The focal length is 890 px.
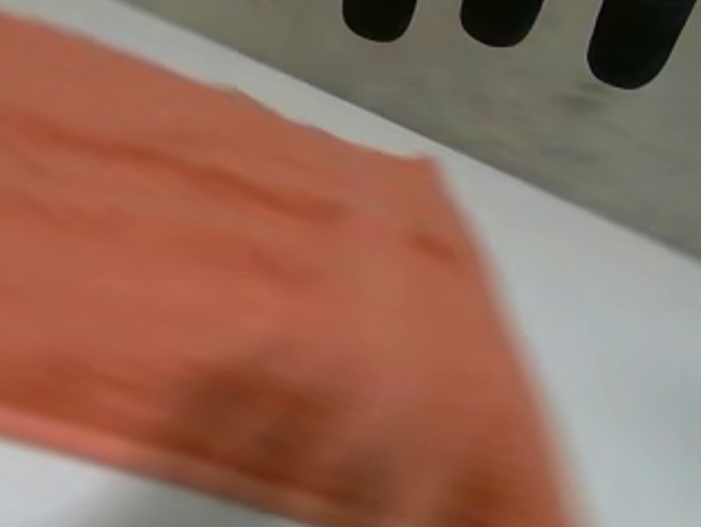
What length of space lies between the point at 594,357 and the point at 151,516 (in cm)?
27.4

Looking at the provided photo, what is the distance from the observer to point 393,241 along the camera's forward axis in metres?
0.462

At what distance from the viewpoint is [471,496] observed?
0.957ft

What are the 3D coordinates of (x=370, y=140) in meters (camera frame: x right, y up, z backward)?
(0.013, 0.087, -0.646)

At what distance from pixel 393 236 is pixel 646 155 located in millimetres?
254

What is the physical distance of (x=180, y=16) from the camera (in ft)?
2.435

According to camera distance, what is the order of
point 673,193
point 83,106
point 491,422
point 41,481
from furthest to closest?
point 673,193 → point 83,106 → point 491,422 → point 41,481

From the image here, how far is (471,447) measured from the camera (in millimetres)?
319

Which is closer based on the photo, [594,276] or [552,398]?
[552,398]

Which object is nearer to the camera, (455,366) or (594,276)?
(455,366)

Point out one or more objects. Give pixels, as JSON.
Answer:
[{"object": "towel", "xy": [151, 292]}]

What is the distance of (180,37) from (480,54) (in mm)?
238

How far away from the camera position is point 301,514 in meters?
0.254

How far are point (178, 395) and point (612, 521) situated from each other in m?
0.154

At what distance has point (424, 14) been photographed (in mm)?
672

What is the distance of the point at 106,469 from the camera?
239mm

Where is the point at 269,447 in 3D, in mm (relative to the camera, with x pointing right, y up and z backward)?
(-26, -58, -276)

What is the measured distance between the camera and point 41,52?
52.9cm
